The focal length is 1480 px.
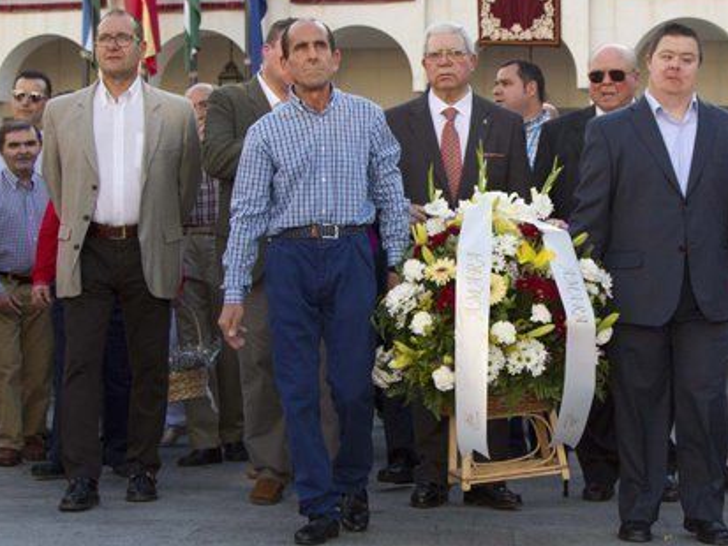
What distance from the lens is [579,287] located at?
5971 millimetres

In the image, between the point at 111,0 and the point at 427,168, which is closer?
the point at 427,168

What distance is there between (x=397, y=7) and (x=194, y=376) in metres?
14.1

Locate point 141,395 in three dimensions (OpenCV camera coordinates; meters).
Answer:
(-1.10, 0.61, 7.48)

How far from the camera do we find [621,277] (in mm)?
6201

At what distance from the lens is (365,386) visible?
6.43 metres

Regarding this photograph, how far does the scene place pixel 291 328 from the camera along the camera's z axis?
633 cm

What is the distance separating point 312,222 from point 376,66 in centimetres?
1775

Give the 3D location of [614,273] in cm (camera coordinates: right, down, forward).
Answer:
(107, 0, 624)

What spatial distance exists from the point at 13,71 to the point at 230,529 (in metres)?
18.6

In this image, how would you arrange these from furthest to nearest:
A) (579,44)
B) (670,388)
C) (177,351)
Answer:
(579,44)
(177,351)
(670,388)

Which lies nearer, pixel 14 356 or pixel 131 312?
pixel 131 312

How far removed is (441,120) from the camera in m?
7.37

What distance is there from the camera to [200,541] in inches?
246

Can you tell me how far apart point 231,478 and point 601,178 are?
3086mm

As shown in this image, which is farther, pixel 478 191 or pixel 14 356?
pixel 14 356

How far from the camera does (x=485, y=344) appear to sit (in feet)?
19.8

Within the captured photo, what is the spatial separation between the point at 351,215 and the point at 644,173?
4.14 feet

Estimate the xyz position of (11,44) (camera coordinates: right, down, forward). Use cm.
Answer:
(-543, -353, 2350)

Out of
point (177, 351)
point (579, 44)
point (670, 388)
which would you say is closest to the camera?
point (670, 388)

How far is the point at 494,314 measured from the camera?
20.6 ft

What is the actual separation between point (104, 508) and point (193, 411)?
1775 mm

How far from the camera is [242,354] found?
284 inches
